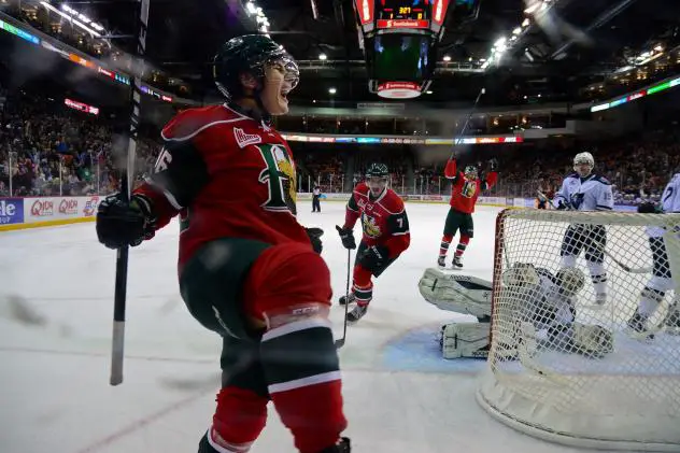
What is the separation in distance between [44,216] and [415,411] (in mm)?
9525

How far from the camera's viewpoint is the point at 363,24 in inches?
364

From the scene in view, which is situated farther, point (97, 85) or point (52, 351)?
point (97, 85)

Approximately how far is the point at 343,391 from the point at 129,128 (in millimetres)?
1497

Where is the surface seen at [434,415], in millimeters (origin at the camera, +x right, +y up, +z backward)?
(391, -787, -1917)

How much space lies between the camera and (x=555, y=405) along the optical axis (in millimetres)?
1883

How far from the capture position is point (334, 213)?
14359 millimetres

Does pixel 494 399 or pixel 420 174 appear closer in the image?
pixel 494 399

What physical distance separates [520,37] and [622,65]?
7532 millimetres

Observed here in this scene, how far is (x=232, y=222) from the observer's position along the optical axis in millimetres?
985

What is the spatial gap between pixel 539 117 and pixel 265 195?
29778mm

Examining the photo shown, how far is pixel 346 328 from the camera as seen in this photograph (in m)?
3.28

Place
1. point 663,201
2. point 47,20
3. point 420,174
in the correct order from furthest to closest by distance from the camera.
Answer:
point 420,174 > point 47,20 > point 663,201

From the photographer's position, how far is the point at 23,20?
39.6 feet

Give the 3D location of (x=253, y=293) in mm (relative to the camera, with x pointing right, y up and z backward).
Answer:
(-161, -124, -857)

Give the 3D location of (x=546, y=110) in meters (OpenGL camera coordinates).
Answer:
(11.69, 6.60, -26.19)

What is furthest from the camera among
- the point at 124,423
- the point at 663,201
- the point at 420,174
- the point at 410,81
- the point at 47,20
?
the point at 420,174

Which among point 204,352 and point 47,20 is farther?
point 47,20

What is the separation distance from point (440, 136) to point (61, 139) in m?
20.7

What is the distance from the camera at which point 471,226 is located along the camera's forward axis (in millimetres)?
6258

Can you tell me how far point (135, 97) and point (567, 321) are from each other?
2.07 m

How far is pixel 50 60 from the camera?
15.1 metres

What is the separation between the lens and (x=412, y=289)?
4461 millimetres
